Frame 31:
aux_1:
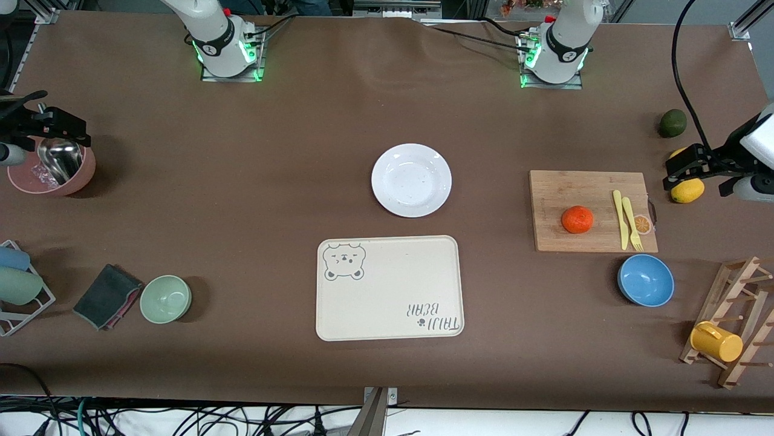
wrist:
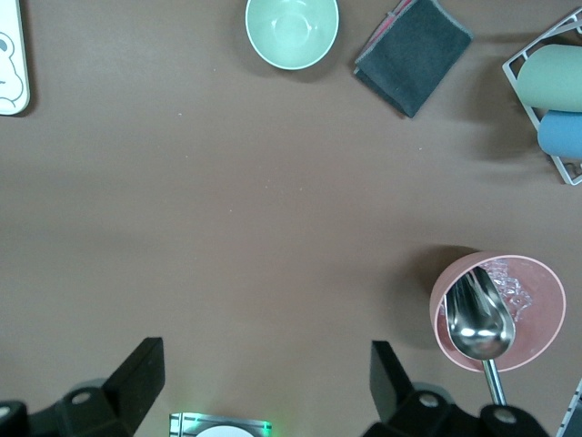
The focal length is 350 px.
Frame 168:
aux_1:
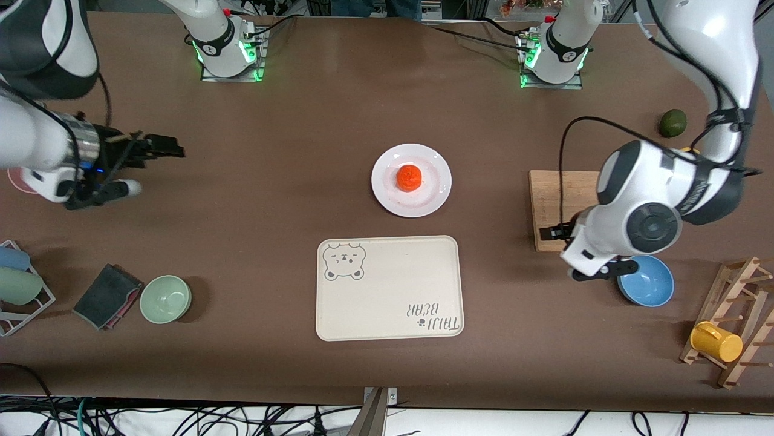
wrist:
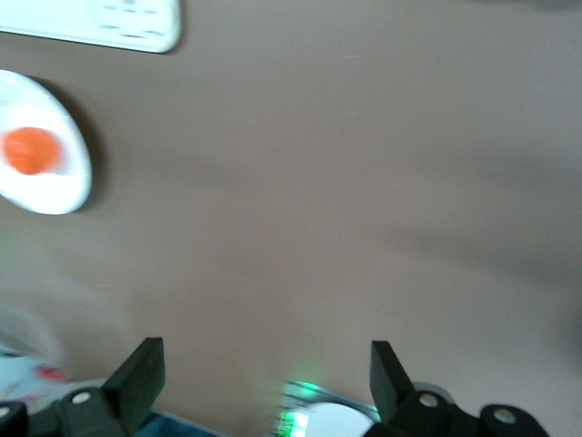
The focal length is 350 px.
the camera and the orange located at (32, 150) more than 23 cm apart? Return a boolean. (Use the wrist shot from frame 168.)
true

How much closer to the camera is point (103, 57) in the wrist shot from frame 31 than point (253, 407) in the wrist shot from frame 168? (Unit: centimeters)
22.0

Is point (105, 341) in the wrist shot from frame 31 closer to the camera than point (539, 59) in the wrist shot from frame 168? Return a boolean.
false

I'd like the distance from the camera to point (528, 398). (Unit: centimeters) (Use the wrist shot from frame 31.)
67.4

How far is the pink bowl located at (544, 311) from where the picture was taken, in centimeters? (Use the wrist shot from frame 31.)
55.4

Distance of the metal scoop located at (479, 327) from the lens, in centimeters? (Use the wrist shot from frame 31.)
54.2

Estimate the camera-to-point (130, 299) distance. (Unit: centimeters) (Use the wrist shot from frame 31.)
60.8

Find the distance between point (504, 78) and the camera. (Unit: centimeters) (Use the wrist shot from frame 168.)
36.8

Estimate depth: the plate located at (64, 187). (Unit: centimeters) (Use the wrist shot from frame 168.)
56.7

